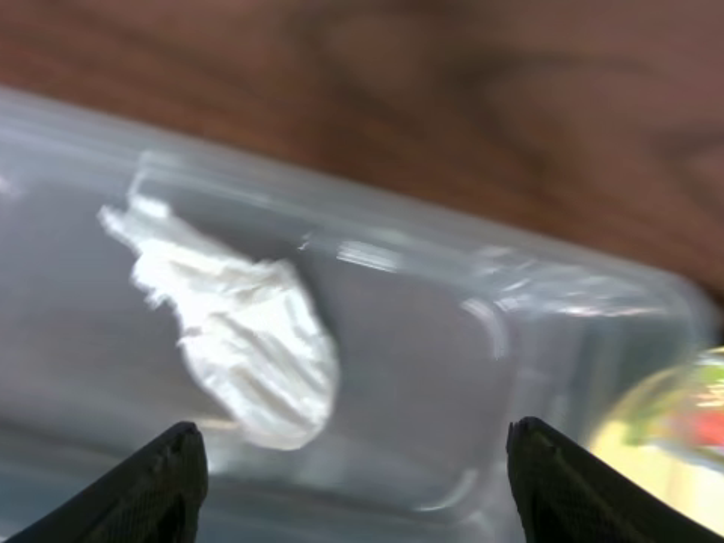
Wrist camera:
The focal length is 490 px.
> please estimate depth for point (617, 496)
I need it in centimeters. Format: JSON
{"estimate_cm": 6.5}
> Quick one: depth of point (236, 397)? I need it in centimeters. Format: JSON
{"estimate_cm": 19.8}
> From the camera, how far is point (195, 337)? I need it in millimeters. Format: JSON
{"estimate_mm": 198}
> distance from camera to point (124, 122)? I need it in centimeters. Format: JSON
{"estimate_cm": 22.3}
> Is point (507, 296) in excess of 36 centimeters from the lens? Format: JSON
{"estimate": false}
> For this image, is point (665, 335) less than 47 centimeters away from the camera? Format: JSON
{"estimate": true}
